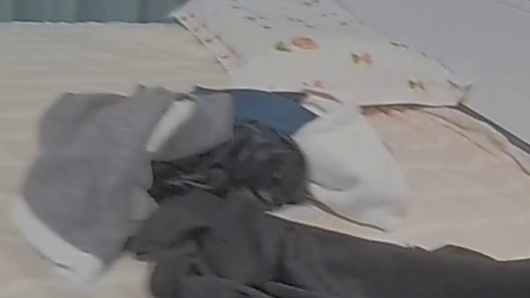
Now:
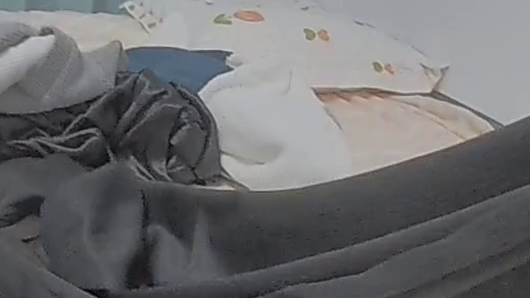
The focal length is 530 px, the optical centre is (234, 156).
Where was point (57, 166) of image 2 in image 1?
[204, 201]
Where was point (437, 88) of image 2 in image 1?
[462, 102]
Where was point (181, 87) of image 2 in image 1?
[280, 133]
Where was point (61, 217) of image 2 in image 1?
[224, 242]
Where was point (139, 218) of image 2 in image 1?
[280, 246]
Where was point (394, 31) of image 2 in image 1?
[424, 47]
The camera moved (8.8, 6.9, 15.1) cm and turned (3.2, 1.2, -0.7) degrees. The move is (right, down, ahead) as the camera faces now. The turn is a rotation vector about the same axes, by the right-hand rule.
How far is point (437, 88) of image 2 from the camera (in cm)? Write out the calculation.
Same point in image 1: (462, 102)
Lens distortion: too large to triangulate
Estimated depth ≈ 87.1 cm
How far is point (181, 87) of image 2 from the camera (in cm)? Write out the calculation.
Same point in image 1: (280, 133)
Lens distortion: small
Without the rotation = (280, 133) rotated by (-3.2, -1.2, 0.7) degrees = (269, 163)
Parallax in x = 269 − 181 = 88 px
Pixels from centre = 269 − 234 = 35 px
Depth = (focal length × move right − pixels from centre × move ahead) / parallax = (530 × 8.8 − 35 × 15.1) / 88 = (4664 − 528.5) / 88 = 4135.5 / 88 = 47.0 cm
